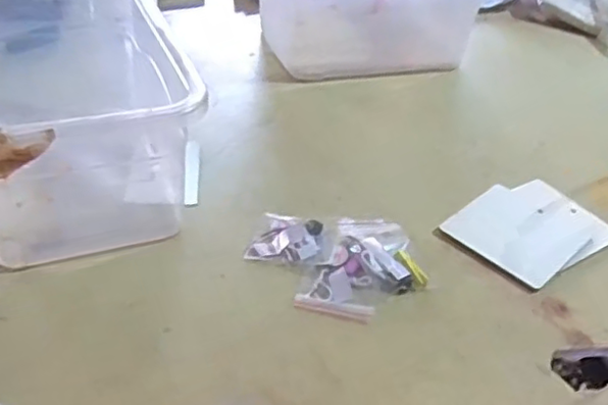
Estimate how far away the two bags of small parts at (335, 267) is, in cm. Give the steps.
Endpoints: (244, 257), (419, 267)
True size: about 13.6 cm
Apparent size = sqrt((419 - 244)^2 + (267 - 257)^2) = 175 px
Focal length: about 660 px
Depth = focal length * true size / apparent size = 660 * 13.6 / 175 = 51.3 cm
